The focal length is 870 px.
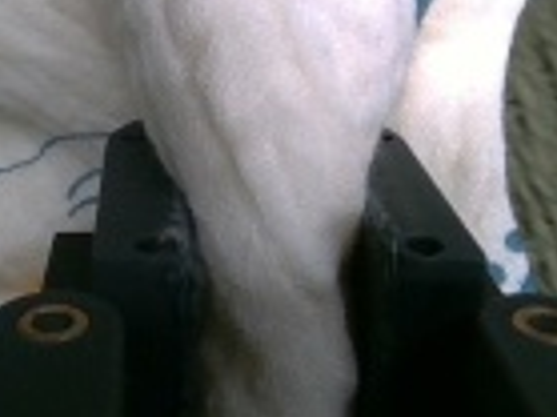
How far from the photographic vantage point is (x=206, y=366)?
0.089m

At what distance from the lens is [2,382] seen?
0.063m

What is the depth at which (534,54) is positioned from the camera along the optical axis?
17.4 cm

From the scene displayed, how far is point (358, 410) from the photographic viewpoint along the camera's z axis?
8.6cm

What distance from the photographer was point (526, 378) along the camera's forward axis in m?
0.069

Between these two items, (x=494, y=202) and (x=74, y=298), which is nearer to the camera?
(x=74, y=298)

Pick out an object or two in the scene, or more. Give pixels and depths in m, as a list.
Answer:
- white cloth (266,54): 0.078 m

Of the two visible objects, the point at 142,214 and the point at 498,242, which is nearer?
the point at 142,214

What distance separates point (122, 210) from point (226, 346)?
17 mm

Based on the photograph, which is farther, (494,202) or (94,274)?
(494,202)

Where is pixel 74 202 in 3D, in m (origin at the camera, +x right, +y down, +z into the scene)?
(-0.024, -0.001, 0.099)

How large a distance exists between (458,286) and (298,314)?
0.015m

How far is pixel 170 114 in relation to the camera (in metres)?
0.082

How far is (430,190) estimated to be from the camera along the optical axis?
3.45 inches

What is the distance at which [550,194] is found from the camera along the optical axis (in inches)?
6.97

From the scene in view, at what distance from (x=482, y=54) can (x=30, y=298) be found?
0.061 meters

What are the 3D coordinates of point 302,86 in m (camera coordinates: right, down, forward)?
(0.002, -0.011, 0.079)

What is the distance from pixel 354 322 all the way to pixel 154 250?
0.82 inches
